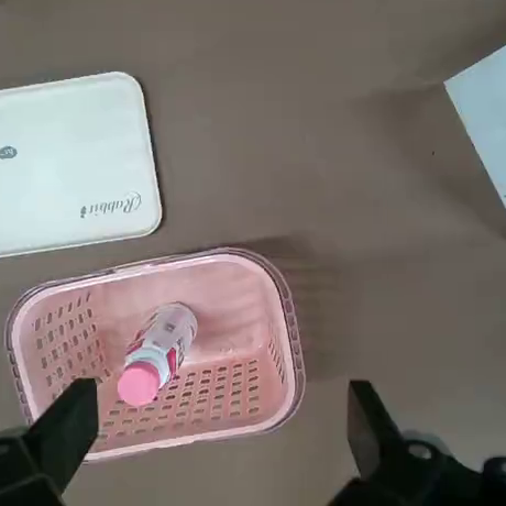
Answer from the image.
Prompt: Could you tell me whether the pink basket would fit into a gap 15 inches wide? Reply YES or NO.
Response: YES

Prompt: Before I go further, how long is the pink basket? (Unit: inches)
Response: About 11.7 inches

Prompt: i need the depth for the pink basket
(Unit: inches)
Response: About 21.1 inches

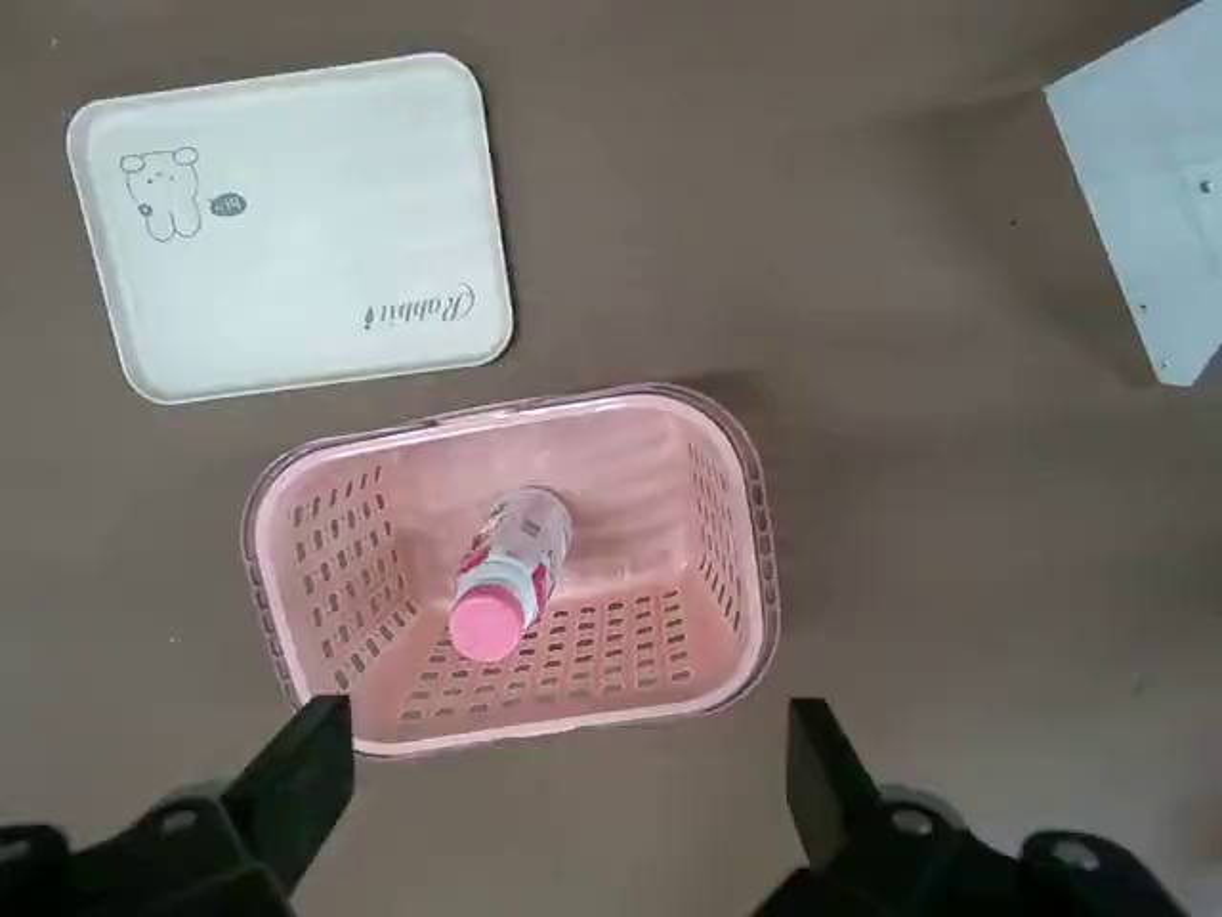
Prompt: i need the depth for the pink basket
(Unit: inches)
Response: About 20.9 inches

